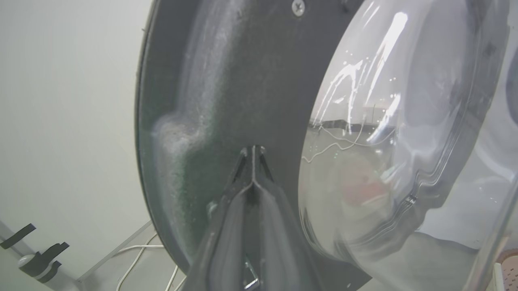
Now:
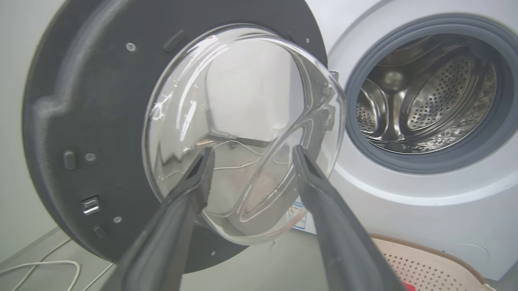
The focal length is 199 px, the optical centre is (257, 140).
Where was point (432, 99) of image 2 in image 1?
out of view
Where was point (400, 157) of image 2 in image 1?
out of view
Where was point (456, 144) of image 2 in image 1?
out of view
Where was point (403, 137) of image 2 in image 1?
out of view
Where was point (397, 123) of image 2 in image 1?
out of view
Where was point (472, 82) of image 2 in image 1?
out of view
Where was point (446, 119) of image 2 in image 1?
out of view
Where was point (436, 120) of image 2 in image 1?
out of view
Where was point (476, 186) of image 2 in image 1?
out of view
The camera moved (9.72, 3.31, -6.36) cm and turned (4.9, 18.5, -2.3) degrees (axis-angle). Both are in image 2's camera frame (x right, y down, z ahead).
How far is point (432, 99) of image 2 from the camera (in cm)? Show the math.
Same point in image 1: out of view, so can't triangulate
Depth by eye ~ 69.6 cm
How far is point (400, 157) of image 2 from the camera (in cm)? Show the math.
Same point in image 1: out of view, so can't triangulate
Depth by eye ~ 49.8 cm
